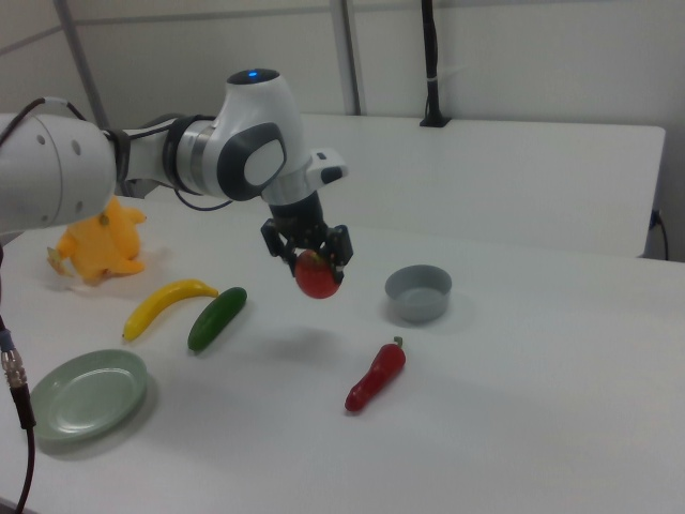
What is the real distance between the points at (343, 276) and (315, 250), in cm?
6.8
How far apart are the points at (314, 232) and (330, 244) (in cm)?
4.1
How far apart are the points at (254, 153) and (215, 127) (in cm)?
5.9
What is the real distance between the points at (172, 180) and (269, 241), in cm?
22.0
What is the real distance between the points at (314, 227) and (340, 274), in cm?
9.5
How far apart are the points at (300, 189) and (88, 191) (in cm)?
33.8
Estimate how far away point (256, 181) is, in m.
0.81
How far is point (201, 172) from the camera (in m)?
0.80
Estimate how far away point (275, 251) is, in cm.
103.1
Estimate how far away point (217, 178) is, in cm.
78.4
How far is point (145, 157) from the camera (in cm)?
81.6
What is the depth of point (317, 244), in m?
0.98
